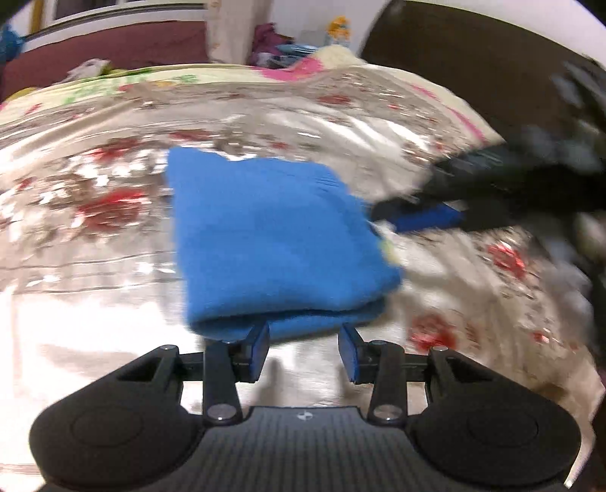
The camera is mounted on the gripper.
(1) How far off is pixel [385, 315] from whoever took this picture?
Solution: 0.243 meters
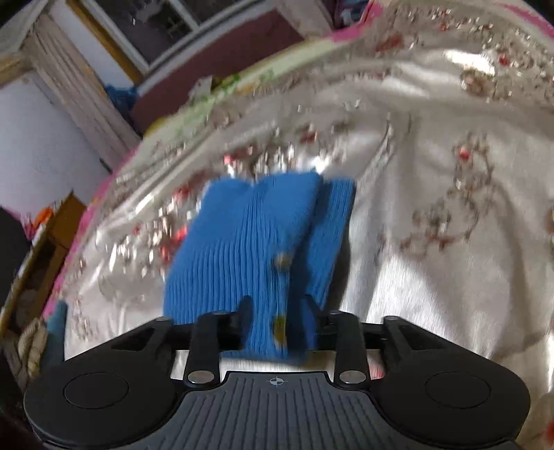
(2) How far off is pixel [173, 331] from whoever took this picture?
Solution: 0.080 meters
